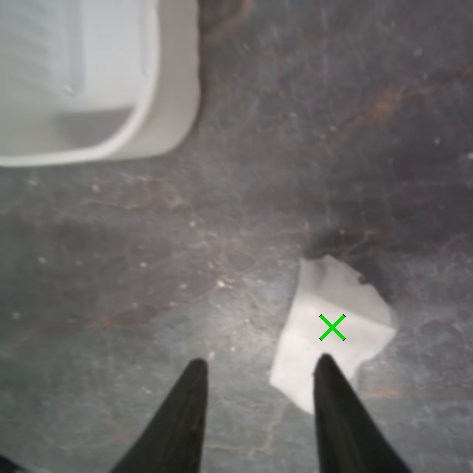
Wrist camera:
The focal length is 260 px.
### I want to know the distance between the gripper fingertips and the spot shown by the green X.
It measures 2.4 inches.

